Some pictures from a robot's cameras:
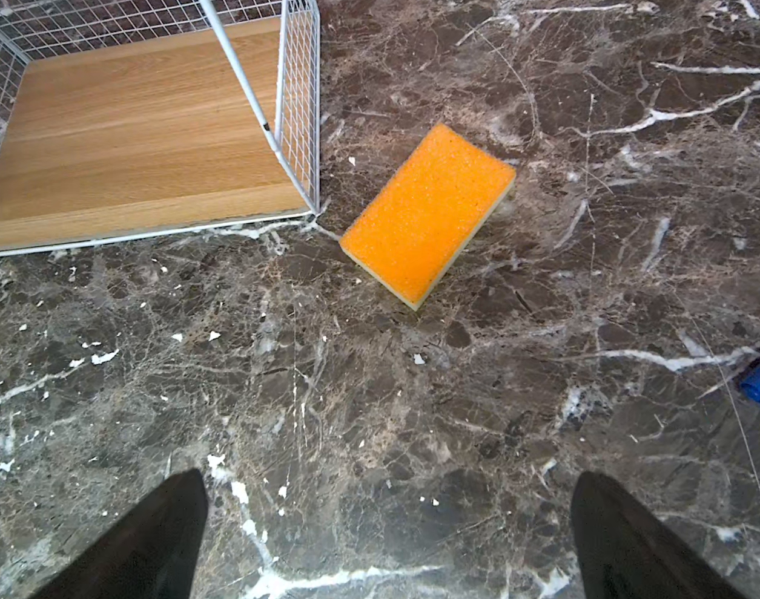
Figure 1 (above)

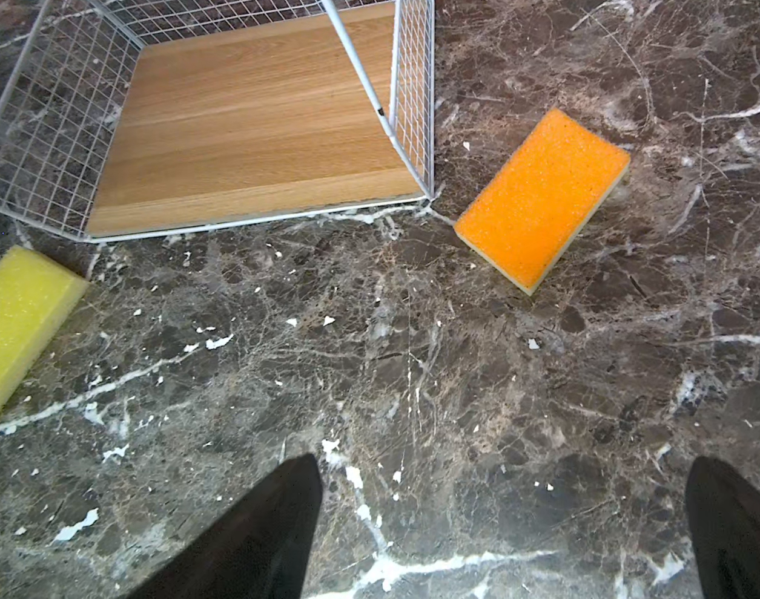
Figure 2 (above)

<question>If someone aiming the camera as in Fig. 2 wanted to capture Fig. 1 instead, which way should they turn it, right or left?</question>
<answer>right</answer>
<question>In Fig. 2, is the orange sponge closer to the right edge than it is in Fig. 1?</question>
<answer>yes</answer>
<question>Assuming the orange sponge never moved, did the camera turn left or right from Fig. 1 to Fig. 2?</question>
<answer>left</answer>
